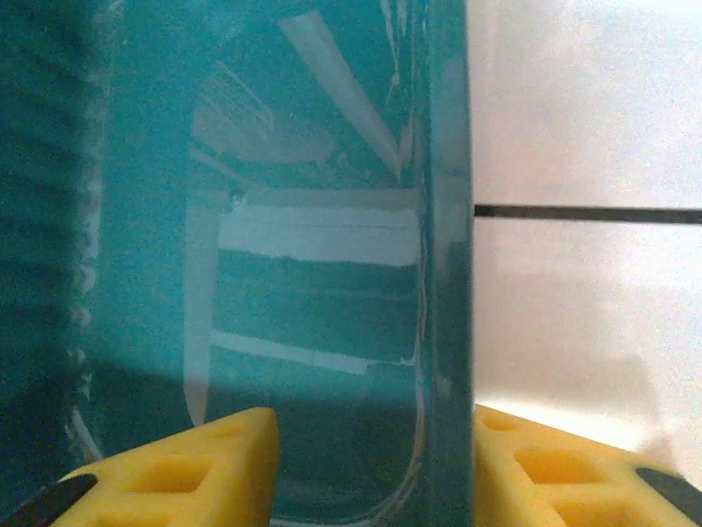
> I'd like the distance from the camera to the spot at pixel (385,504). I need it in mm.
The camera is 127 mm from the spot at pixel (385,504).
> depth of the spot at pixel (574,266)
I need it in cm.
11.6 cm from the camera.
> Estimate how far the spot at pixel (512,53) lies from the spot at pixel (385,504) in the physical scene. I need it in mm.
138 mm
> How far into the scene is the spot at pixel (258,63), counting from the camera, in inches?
The depth is 6.0 in.
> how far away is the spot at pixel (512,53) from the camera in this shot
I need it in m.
Maybe 0.127 m.
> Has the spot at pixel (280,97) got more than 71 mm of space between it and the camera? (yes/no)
yes
